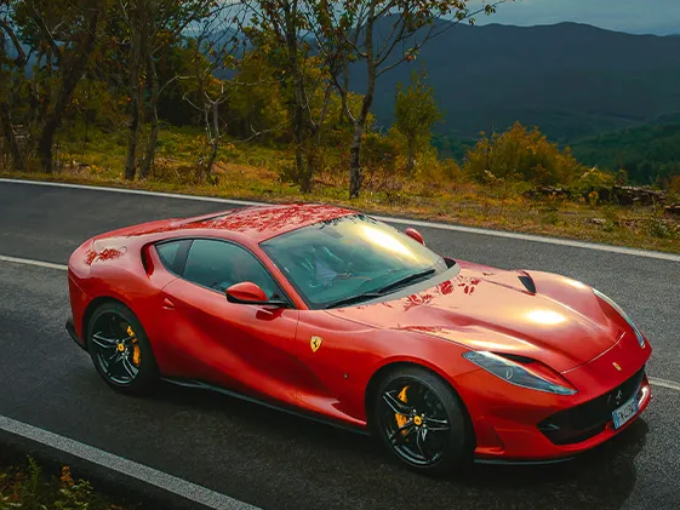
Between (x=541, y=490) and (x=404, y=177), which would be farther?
(x=404, y=177)

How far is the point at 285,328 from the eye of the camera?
5.76 meters

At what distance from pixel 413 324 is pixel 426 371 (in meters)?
0.37

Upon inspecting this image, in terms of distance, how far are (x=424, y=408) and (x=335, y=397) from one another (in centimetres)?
70

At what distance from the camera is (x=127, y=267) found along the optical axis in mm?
6909

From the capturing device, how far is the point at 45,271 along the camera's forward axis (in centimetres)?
1068

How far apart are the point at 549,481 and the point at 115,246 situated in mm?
4059

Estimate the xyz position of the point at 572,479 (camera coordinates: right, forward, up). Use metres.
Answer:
(1.41, 4.96, -1.37)

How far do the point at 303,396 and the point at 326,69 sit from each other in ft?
56.1

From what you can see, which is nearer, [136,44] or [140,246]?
[140,246]

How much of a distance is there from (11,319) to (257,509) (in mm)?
4874

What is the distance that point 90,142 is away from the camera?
6050 centimetres

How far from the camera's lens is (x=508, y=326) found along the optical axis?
17.1 ft

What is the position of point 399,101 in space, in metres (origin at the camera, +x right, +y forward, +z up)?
(4.69, 65.43, 11.85)

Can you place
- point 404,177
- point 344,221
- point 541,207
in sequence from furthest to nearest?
point 404,177 > point 541,207 > point 344,221

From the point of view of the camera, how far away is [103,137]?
6381cm

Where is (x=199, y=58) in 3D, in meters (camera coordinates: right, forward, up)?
(-4.53, 29.29, 6.50)

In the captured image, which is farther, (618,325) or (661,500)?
(618,325)

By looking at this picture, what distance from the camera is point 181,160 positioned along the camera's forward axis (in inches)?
2032

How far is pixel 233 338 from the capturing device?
20.0 ft

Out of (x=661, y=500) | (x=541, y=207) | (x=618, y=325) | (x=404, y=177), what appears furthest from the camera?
(x=404, y=177)

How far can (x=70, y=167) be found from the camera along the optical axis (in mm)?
33073

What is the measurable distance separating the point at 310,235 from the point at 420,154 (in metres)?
58.4
